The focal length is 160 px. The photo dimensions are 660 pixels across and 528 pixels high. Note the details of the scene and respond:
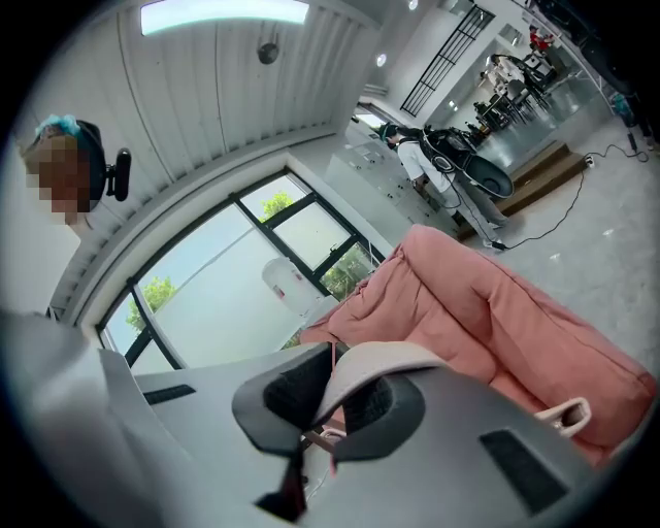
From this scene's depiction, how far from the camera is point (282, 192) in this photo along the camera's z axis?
6.990 feet

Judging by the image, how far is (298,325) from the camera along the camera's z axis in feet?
5.639

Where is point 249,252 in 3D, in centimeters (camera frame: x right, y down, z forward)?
(-103.7, -20.5, 177.4)

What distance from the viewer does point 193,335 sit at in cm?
132.7

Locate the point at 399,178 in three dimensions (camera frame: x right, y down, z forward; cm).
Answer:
(82.7, -113.4, 173.1)

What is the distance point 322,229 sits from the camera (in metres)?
2.097

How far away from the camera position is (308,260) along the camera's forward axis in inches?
75.12

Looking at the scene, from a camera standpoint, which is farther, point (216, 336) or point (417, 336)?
point (216, 336)

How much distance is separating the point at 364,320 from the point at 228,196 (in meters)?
2.331

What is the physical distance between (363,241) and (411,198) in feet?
2.860

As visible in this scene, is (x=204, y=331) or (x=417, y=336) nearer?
(x=417, y=336)

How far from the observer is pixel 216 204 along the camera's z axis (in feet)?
5.693

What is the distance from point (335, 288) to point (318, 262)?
39.1 cm

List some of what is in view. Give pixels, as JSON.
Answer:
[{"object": "pink cushion", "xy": [504, 308]}]

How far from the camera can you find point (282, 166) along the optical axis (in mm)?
2121

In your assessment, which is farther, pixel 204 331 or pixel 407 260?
pixel 204 331

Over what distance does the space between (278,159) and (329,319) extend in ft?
7.786

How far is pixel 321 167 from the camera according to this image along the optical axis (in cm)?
200.1
